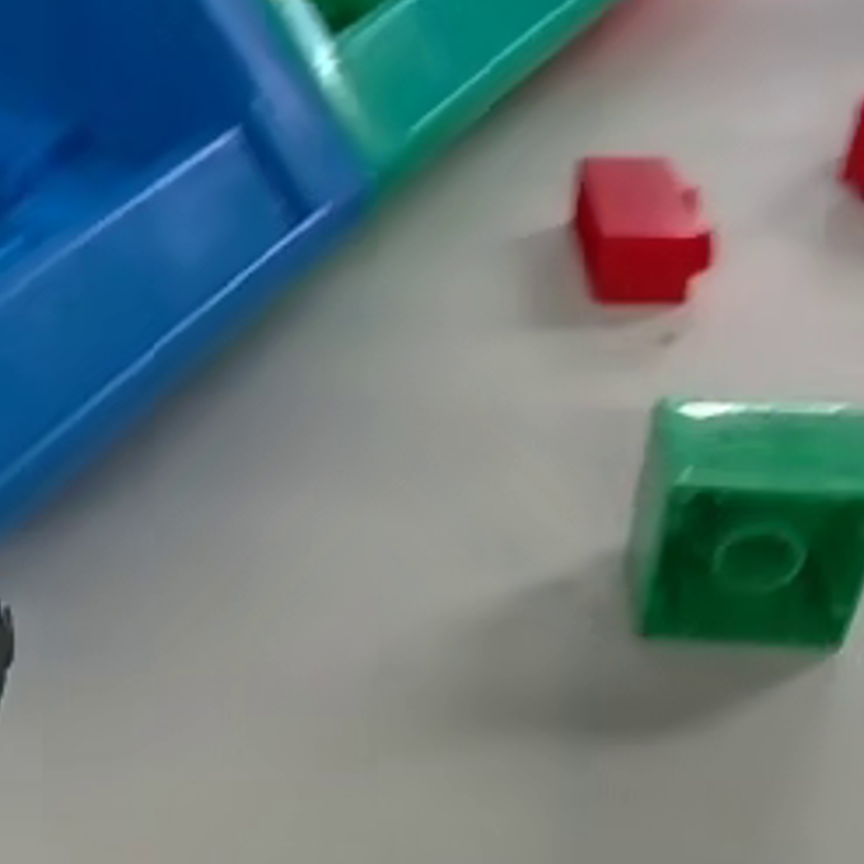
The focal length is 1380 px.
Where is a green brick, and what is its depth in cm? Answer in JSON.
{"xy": [764, 508], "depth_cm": 19.3}
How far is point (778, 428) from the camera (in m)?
0.20
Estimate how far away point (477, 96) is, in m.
0.28
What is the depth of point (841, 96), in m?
0.33
